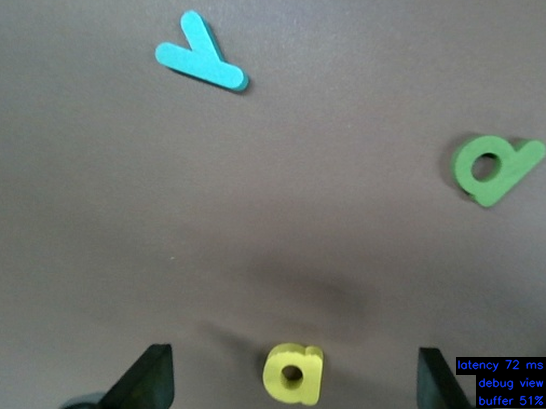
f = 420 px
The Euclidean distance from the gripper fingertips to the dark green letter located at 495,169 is 11cm.
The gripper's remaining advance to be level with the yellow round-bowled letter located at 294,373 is 2cm.
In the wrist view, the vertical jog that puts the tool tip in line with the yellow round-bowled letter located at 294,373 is 2cm down.
